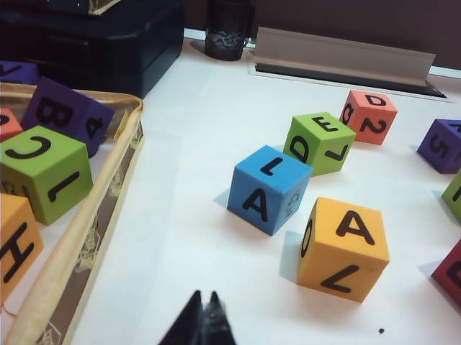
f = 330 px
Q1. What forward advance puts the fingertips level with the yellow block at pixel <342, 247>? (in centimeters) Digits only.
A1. 10.3

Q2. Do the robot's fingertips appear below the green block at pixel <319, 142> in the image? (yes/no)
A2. Yes.

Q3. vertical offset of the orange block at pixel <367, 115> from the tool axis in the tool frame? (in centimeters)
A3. 5.9 down

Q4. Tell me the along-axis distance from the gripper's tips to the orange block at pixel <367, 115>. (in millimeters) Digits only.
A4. 340

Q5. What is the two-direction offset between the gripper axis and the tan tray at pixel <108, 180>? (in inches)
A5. 3.4 to the left, then 1.7 down

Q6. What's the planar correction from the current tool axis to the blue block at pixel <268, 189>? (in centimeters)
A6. 3.3 to the right, then 5.9 down

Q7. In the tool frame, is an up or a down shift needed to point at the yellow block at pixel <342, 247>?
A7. down

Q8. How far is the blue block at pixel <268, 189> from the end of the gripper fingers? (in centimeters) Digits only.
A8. 17.3

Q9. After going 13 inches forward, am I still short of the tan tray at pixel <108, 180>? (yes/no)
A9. No.

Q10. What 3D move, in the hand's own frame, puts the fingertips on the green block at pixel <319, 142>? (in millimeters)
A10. 91 to the right, then 55 down, then 243 forward

